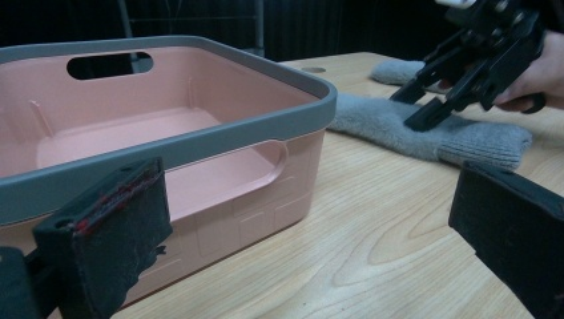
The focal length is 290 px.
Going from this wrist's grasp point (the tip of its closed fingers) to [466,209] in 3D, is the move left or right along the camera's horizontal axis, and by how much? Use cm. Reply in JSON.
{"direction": "right", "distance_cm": 4.3}

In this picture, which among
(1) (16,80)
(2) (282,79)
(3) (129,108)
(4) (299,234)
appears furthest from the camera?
(3) (129,108)

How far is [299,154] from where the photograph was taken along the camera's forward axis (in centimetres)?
16.7

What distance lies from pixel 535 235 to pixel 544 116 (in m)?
0.46

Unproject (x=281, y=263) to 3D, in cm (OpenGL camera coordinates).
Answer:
(-0.1, -6.3, -17.4)

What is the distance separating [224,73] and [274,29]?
1921mm

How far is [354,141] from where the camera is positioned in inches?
12.47

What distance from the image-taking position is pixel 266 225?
181 mm

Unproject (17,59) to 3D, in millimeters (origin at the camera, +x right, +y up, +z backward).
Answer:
(-242, 92, -263)

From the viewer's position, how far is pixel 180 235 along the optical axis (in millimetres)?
143

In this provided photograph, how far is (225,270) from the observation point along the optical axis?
16.9cm

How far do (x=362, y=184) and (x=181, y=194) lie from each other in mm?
150

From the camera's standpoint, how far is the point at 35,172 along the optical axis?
93mm

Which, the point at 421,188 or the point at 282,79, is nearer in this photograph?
the point at 282,79

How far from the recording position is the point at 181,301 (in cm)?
15.1

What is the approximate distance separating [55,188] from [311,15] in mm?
2297

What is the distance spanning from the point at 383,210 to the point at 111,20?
170.1 centimetres

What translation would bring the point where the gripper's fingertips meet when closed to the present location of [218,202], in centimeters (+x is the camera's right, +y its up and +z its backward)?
(-4.1, -1.4, -3.2)

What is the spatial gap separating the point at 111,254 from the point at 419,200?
0.22 meters

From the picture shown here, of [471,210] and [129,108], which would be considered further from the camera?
[129,108]

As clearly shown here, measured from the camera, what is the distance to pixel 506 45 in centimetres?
24.5

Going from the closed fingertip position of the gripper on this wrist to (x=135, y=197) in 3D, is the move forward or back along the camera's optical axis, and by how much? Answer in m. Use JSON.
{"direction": "back", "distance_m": 0.044}

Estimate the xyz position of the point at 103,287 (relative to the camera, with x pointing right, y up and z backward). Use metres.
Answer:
(-0.036, -0.026, -0.058)

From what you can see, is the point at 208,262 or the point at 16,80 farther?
the point at 16,80

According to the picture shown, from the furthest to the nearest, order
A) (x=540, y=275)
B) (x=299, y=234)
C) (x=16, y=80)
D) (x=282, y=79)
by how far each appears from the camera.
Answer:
1. (x=16, y=80)
2. (x=282, y=79)
3. (x=299, y=234)
4. (x=540, y=275)

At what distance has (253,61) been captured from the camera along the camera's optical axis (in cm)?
25.1

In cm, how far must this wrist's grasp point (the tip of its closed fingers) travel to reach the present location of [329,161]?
16.8
